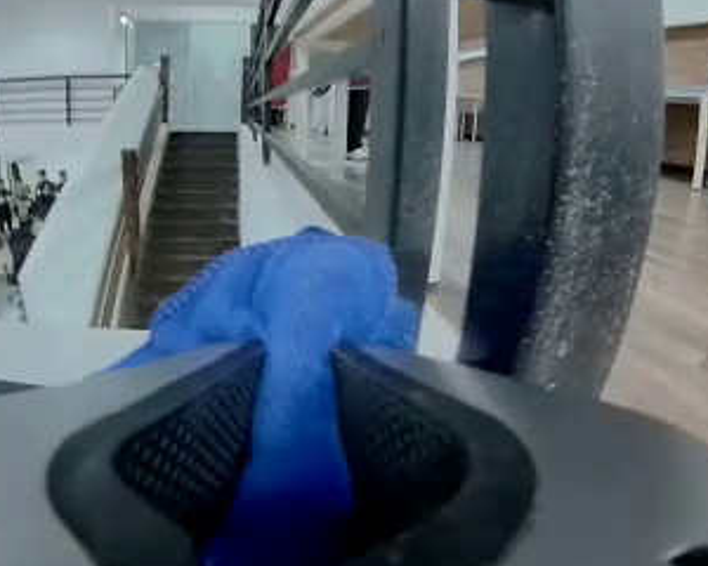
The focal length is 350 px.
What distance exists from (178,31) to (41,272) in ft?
21.684

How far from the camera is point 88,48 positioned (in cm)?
418.5

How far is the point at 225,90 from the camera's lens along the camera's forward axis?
21.280 feet

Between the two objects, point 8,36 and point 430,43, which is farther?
point 8,36

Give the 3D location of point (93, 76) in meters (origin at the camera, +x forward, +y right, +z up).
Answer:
(4.317, -4.415, 3.268)

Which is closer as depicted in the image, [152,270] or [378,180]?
[378,180]

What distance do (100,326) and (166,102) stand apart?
3937 millimetres

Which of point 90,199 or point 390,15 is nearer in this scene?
point 390,15

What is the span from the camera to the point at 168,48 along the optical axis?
5723 mm

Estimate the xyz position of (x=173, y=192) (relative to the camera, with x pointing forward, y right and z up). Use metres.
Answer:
(4.481, -2.524, 1.179)

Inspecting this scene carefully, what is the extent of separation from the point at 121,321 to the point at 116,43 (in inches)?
203.56

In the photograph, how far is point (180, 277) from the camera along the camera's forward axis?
396.5 centimetres

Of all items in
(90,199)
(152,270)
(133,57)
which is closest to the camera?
(90,199)

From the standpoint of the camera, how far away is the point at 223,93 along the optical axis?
6495 mm

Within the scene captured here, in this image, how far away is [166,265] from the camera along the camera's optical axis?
3.977 metres

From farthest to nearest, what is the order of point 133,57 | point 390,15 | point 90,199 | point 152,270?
point 133,57 > point 152,270 > point 90,199 > point 390,15

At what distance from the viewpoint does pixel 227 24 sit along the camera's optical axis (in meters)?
5.902

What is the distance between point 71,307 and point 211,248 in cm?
204.6

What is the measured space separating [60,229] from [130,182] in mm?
1657

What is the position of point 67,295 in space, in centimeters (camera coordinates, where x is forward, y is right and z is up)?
(228.9, -216.1, -23.6)

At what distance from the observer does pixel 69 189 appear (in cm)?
224.6

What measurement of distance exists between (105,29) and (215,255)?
15.241 feet

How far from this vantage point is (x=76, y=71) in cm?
433.4
